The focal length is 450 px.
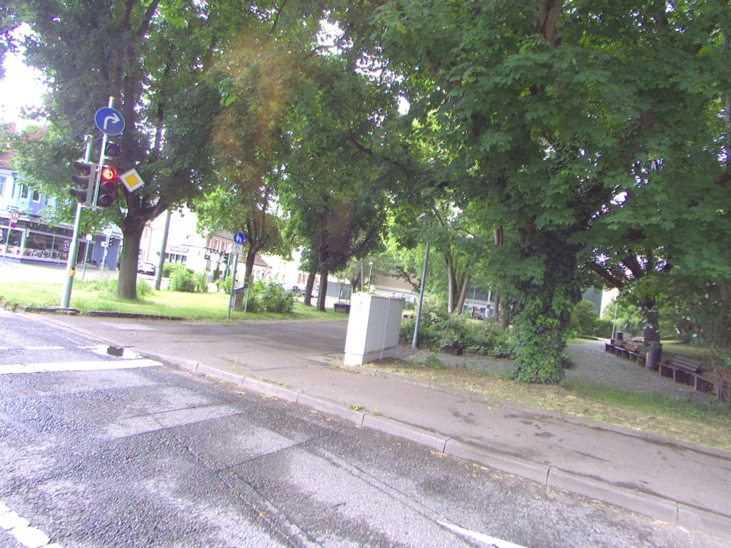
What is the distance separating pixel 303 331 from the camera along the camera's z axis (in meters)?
15.1

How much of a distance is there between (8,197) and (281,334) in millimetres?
37264

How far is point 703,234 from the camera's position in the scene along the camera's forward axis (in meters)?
6.40

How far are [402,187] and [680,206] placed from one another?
5425 millimetres

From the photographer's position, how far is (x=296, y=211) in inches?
1067

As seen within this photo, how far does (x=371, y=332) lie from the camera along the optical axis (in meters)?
8.50

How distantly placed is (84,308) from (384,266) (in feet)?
147

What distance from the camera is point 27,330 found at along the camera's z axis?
327 inches

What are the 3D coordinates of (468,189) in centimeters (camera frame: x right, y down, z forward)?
(181, -142, 781)

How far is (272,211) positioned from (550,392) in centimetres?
3111

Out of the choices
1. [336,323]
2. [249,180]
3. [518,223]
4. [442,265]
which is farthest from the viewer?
[442,265]

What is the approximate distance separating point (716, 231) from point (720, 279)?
108 centimetres

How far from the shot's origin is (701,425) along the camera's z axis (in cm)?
652

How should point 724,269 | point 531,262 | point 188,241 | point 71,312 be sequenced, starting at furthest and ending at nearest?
point 188,241, point 71,312, point 531,262, point 724,269

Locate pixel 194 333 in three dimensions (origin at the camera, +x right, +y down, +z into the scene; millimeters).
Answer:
(-4142, 1394, 11182)

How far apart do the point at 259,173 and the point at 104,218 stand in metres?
7.69

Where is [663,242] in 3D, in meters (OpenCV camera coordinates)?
(4.08, -0.41, 5.95)

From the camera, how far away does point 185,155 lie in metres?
14.2

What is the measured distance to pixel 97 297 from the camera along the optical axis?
15.9 metres

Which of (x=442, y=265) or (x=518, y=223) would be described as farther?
(x=442, y=265)

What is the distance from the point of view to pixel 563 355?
8.33m

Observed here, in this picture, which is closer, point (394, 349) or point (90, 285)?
point (394, 349)
